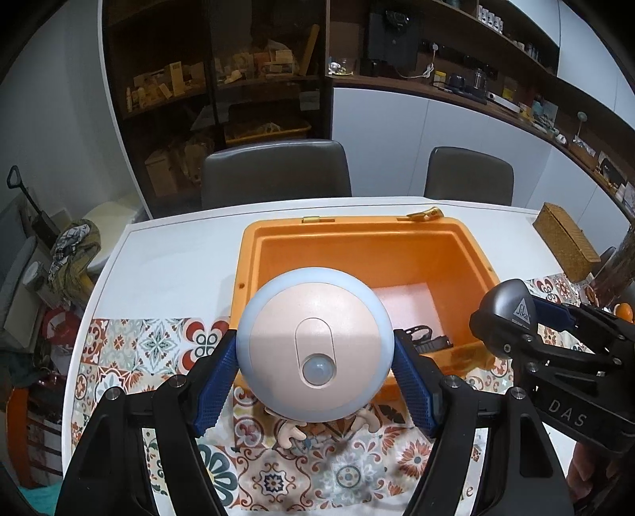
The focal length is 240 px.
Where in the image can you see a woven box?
(564,239)

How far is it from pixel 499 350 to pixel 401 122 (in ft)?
3.07

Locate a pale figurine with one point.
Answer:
(293,434)

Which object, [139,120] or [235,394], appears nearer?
[235,394]

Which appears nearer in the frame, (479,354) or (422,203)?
(479,354)

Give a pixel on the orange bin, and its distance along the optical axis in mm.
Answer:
(254, 253), 264 mm

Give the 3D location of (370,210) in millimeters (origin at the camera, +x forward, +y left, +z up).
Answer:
(544, -130, 138)

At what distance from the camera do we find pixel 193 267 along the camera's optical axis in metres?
0.43

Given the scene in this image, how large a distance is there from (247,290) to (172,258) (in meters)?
0.32

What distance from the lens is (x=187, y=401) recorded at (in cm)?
6.7

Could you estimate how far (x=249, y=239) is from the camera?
26.7 cm

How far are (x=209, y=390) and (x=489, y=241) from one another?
25.11 inches

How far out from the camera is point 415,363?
0.09 m

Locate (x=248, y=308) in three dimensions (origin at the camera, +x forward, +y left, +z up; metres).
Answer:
(0.104, 0.029, -0.017)

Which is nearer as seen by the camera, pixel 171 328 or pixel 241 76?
pixel 171 328

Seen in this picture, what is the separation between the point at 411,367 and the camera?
0.08 m

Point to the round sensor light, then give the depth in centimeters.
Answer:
(315, 342), 9.2 centimeters

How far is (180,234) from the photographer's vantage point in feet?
1.61

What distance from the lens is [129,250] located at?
0.46 meters

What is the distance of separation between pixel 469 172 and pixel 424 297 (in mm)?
469

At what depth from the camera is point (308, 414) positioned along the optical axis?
90 mm
